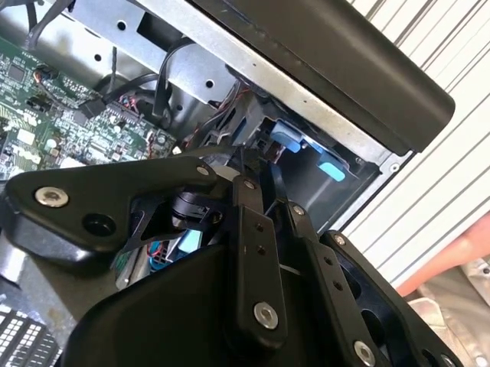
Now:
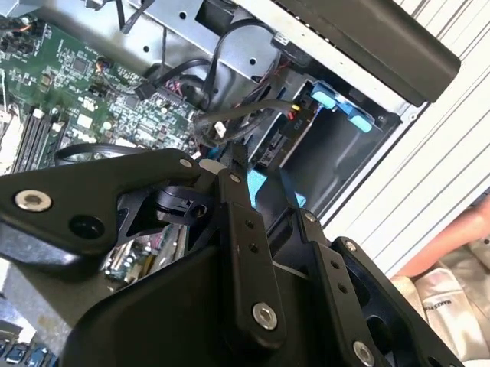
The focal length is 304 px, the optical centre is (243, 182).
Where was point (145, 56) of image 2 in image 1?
[96, 66]
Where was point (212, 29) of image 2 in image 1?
[158, 43]
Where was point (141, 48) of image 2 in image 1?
[91, 56]
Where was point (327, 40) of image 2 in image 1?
[287, 72]
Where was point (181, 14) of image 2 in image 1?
[119, 24]
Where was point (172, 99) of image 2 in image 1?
[127, 116]
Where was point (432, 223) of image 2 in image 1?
[418, 254]
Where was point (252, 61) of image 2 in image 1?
[208, 83]
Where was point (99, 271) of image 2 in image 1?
on the gripper
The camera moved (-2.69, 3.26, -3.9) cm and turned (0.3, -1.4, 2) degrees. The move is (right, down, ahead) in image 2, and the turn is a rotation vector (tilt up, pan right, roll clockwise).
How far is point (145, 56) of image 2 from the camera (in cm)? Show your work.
Match in image 1: (96, 66)
Lens distortion: small
With the camera's turn undone = (96, 66) rotated by (-0.3, 1.4, -2) degrees = (101, 74)
Disparity in x = 101 − 145 = -44 px
Pixels from centre = 101 − 243 = -142 px
Depth = (focal length × move right − pixels from centre × move ahead) / disparity = (304 × (-2.69) − (-142) × (-3.9)) / (-44) = (-817.76 − 553.8) / (-44) = -1371.56 / (-44) = 31.2 cm
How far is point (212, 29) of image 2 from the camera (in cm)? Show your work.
Match in image 1: (158, 43)
Lens distortion: small
With the camera's turn undone = (158, 43) rotated by (-0.3, 1.4, -2) degrees = (161, 49)
Disparity in x = 161 − 212 = -51 px
Pixels from centre = 161 − 243 = -82 px
Depth = (focal length × move right − pixels from centre × move ahead) / disparity = (304 × (-2.69) − (-82) × (-3.9)) / (-51) = (-817.76 − 319.8) / (-51) = -1137.56 / (-51) = 22.3 cm
